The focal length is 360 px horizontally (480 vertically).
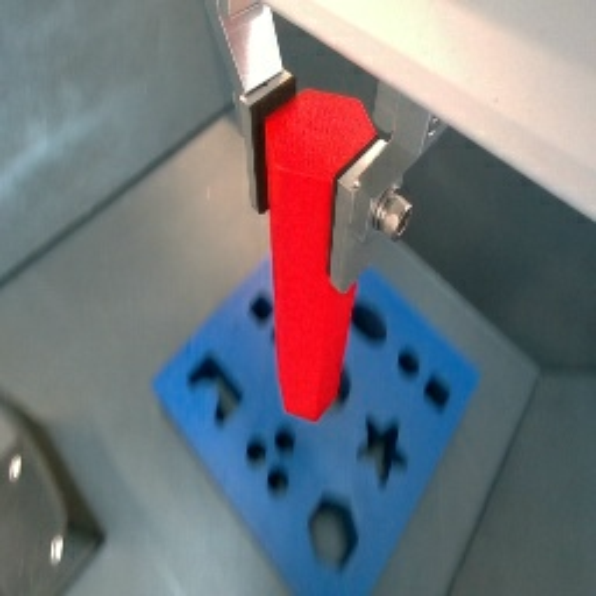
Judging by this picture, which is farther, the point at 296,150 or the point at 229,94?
the point at 229,94

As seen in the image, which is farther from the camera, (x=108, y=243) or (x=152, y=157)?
(x=152, y=157)

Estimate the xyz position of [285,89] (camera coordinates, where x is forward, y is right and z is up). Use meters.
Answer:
(0.133, -0.002, 0.057)

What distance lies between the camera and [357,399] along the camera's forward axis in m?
0.343

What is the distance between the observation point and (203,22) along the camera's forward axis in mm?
537

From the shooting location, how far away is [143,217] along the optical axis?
0.479 meters

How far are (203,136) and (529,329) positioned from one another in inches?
18.55

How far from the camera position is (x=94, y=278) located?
0.439 metres

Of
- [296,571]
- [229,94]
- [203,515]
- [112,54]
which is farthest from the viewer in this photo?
[229,94]

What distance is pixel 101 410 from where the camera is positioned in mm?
377

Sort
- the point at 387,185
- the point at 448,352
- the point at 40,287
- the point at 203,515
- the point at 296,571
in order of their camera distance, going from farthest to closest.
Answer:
the point at 40,287
the point at 448,352
the point at 203,515
the point at 296,571
the point at 387,185

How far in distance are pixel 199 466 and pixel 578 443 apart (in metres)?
0.359

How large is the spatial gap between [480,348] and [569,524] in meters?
0.161

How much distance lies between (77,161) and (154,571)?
0.377 m

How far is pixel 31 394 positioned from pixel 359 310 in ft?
1.163

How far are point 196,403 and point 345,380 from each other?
0.473ft

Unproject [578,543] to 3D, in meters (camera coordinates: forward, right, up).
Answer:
(0.285, 0.227, -0.146)

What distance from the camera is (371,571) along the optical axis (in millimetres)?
287

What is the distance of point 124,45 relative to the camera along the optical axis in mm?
481

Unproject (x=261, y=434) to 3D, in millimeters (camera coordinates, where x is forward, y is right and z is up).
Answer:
(326, -26, -92)

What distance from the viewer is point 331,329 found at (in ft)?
0.551

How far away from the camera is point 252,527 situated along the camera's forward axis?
0.295 meters

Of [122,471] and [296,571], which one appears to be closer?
[296,571]
